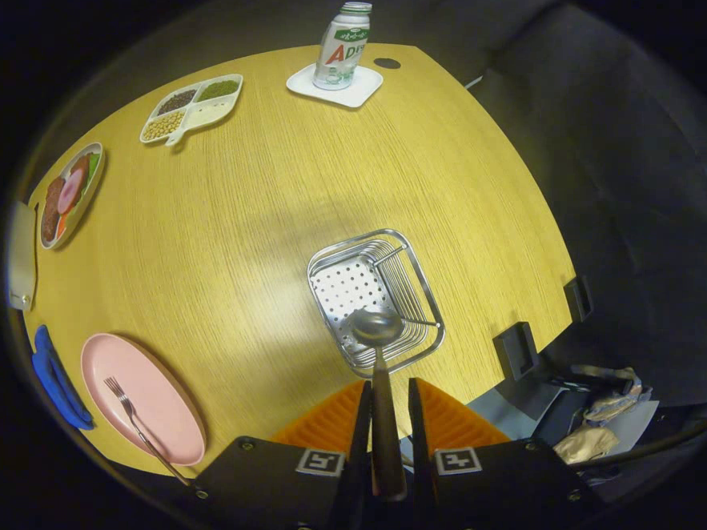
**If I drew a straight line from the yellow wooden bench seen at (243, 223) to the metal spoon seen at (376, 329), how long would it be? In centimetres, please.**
Approximately 19.1 cm

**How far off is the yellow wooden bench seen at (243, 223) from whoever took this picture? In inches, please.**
Approximately 10.7 in

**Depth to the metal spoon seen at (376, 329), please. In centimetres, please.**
Approximately 22.7 cm

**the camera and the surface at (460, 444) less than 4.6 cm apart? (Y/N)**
N

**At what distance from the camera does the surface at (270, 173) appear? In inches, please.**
Approximately 11.4 in

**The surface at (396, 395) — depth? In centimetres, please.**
Approximately 25.8 cm

